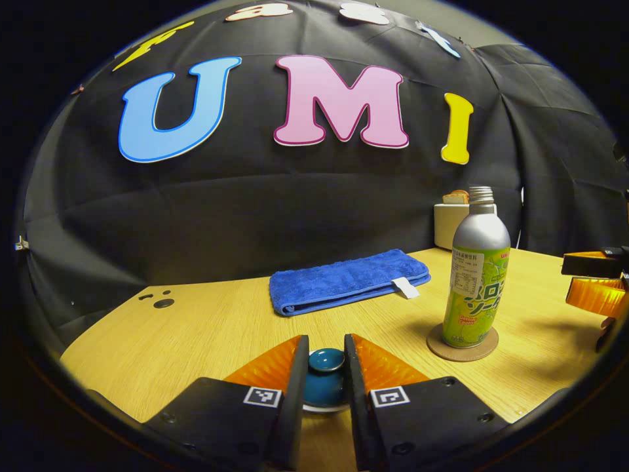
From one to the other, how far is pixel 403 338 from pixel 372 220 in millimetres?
372

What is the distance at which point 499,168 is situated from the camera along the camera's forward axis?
1.805 ft

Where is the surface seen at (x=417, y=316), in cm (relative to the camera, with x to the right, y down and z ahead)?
(14.6, 13.2, 25.8)

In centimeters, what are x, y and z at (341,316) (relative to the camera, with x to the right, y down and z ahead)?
(3.9, 13.7, 29.4)

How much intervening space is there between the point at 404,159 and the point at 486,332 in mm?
511

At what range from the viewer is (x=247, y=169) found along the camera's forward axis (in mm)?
434

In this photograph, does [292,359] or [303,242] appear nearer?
[292,359]

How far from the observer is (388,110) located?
46.0 centimetres

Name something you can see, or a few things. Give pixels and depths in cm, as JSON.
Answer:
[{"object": "white toaster", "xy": [447, 223], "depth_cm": 52.5}, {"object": "dark teal teacup lid", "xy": [325, 379], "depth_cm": 9.7}, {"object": "wooden table", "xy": [202, 334], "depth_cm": 25.3}, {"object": "folded blue towel", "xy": [348, 280], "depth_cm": 36.4}, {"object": "round brown coaster", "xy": [464, 354], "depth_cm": 14.6}]

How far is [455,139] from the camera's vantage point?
51.3 centimetres

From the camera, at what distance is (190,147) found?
0.374 m

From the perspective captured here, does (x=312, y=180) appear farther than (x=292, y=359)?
Yes

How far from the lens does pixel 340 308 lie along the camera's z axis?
0.322 meters

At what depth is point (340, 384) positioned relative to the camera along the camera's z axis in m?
0.090

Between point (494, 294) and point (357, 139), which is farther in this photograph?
point (357, 139)

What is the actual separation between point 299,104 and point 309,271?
0.442 m

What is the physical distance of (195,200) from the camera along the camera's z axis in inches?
16.64

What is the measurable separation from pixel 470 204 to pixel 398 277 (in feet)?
0.788
